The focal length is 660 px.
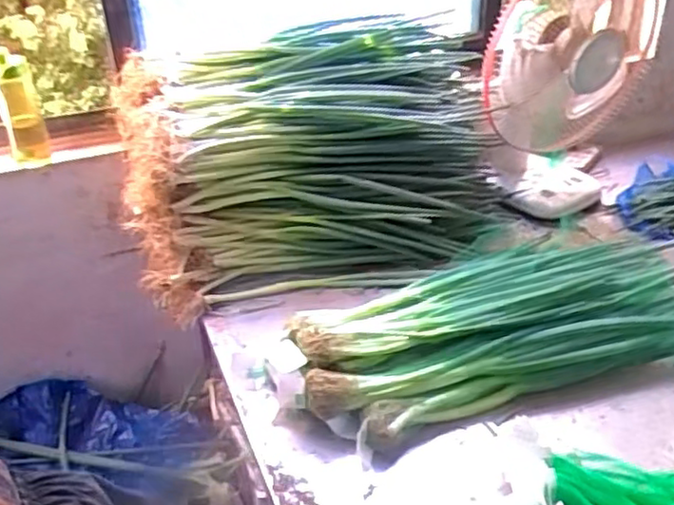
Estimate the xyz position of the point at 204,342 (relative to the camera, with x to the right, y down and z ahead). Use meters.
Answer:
(-0.294, 0.200, 1.467)

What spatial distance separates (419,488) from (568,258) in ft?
1.66

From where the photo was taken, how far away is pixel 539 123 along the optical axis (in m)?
1.39

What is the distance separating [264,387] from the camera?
99.7 centimetres

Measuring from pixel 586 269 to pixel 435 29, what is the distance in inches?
24.92

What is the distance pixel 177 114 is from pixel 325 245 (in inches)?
14.07

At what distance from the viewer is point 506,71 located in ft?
3.83

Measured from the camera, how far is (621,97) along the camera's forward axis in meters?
1.35

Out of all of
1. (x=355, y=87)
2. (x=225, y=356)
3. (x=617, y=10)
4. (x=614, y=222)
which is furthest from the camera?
(x=617, y=10)

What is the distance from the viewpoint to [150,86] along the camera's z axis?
119.5 centimetres

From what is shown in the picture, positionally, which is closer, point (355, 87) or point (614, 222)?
point (355, 87)

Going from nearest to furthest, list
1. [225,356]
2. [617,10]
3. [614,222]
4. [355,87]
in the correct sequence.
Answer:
1. [225,356]
2. [355,87]
3. [614,222]
4. [617,10]

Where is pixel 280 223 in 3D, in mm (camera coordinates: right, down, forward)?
(-104, -54, 1220)

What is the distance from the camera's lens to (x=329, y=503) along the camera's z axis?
2.697 ft

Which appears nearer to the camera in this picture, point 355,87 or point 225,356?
point 225,356

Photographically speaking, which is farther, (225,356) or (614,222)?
(614,222)

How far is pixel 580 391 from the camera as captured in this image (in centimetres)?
96.1

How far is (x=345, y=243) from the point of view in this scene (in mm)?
1240

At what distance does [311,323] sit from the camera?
969 mm

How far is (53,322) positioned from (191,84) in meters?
0.59

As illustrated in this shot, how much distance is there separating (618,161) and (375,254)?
717 mm

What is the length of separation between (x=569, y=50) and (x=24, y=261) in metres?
1.13

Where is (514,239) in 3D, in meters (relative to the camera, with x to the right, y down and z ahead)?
(0.352, -0.025, 1.298)
